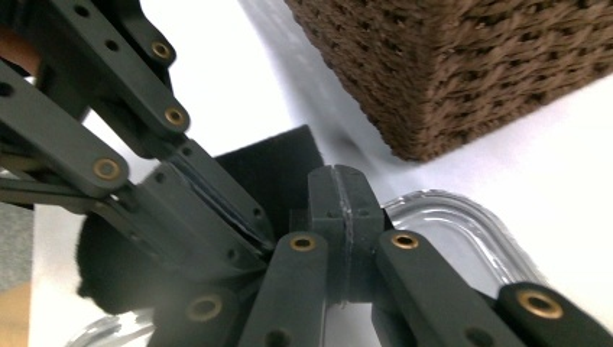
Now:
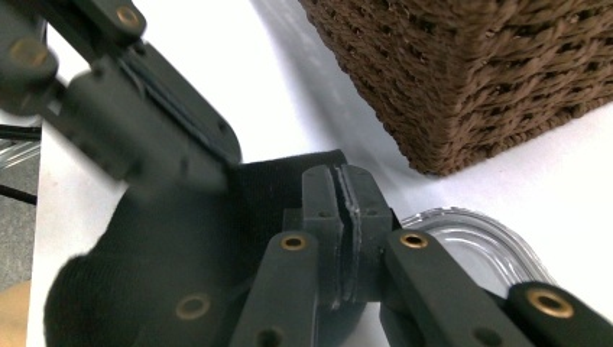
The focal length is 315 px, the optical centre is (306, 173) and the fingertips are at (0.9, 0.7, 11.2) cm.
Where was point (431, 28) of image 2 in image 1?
[402, 21]
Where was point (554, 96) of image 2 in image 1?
[521, 83]
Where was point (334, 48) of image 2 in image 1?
[319, 45]
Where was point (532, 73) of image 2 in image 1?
[496, 61]
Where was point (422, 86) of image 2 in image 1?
[398, 75]
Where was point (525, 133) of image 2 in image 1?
[497, 120]
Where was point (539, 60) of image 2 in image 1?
[501, 48]
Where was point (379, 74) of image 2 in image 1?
[361, 68]
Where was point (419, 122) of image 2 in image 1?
[398, 110]
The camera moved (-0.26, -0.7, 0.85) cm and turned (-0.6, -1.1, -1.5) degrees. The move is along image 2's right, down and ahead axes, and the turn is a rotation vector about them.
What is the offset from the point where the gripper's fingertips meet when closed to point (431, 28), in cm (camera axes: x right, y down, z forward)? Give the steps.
Same point in image 1: (402, 21)
Lens distortion: small
Corrected for the turn = (402, 21) rotated by (0.6, 1.1, 1.5) degrees = (413, 19)
Disparity in x = 413 - 431 = -18 px
Pixels from centre = 413 - 306 = 107 px
Depth = (focal length × move right - pixels from centre × move ahead) / disparity = (315 × (-0.26) - 107 × 0.85) / (-18) = (-81.9 - 90.95) / (-18) = -172.85 / (-18) = 9.6 cm
Right of the camera = (x - centre x) × depth / focal length = (431 - 306) × 9.6 / 315 = 3.8 cm
Down from the camera = (y - centre y) × depth / focal length = (28 - 173) × 9.6 / 315 = -4.4 cm
Offset = (right, down, depth) - fingertips = (3.8, -4.4, 9.6) - (0.9, 0.7, 11.2) = (2.9, -5.1, -1.6) cm
Would the fingertips close on that exact spot? no
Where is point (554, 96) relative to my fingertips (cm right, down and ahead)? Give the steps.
Same point in image 1: (521, 83)
Lens distortion: small
Corrected for the turn = (521, 83) rotated by (0.6, 1.1, 1.5) degrees = (533, 84)
Disparity in x = 533 - 554 = -21 px
Pixels from centre = 533 - 306 = 227 px
Depth = (focal length × move right - pixels from centre × move ahead) / disparity = (315 × (-0.26) - 227 × 0.85) / (-21) = (-81.9 - 192.95) / (-21) = -274.85 / (-21) = 13.1 cm
Right of the camera = (x - centre x) × depth / focal length = (554 - 306) × 13.1 / 315 = 10.3 cm
Down from the camera = (y - centre y) × depth / focal length = (96 - 173) × 13.1 / 315 = -3.2 cm
Offset = (right, down, depth) - fingertips = (10.3, -3.2, 13.1) - (0.9, 0.7, 11.2) = (9.4, -3.9, 1.9) cm
Would the fingertips close on that exact spot? no
